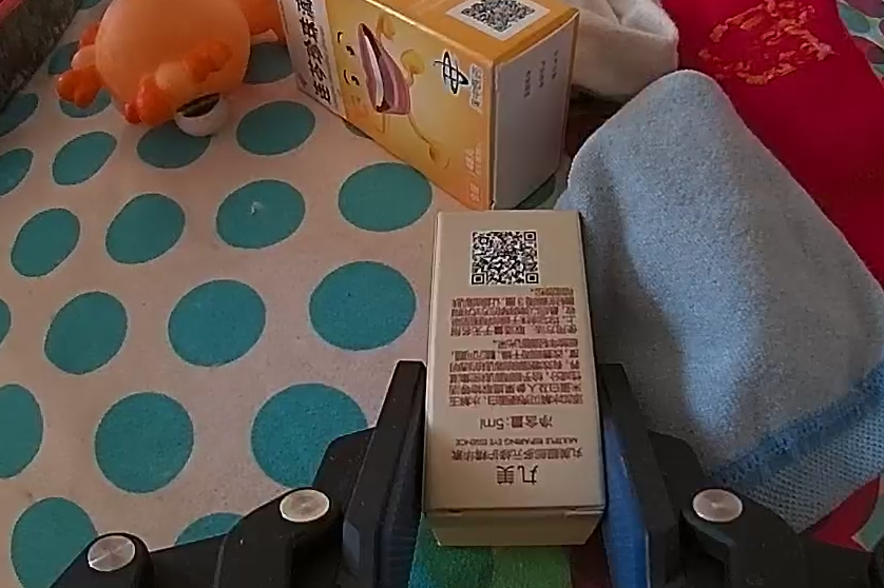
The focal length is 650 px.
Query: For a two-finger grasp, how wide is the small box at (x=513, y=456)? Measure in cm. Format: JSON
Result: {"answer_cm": 3}
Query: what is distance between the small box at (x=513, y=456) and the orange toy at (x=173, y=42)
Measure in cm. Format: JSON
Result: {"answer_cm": 14}
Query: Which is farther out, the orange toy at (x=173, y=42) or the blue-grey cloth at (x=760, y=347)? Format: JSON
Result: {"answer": "orange toy"}
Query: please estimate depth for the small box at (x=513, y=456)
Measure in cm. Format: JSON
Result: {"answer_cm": 10}
